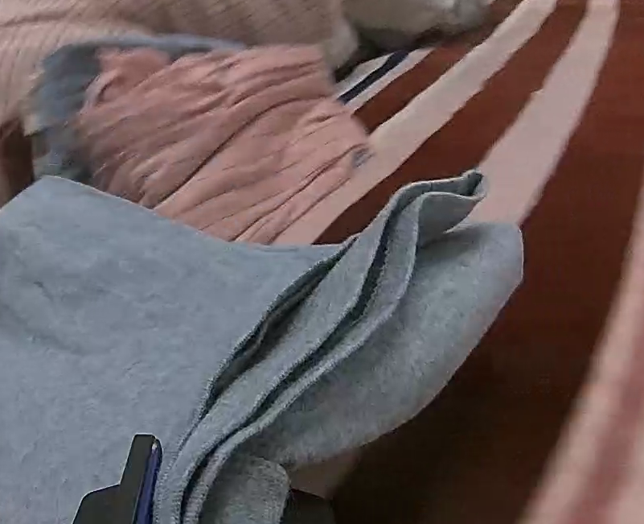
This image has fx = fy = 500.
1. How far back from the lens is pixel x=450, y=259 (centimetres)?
About 14 centimetres.
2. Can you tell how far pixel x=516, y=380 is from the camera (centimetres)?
The depth is 20 centimetres.
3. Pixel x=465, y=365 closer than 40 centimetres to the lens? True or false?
true
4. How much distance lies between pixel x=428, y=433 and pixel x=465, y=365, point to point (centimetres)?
I'd say 4 centimetres.
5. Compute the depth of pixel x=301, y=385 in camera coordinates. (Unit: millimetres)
It's 104 millimetres away.
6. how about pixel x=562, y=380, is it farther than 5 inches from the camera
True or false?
true
